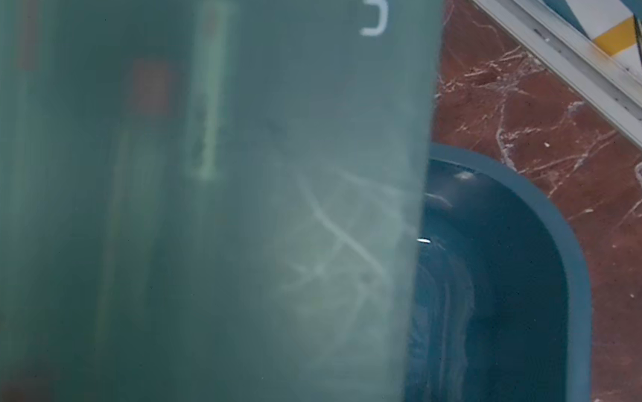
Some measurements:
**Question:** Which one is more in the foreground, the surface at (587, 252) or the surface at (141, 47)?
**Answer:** The surface at (141, 47).

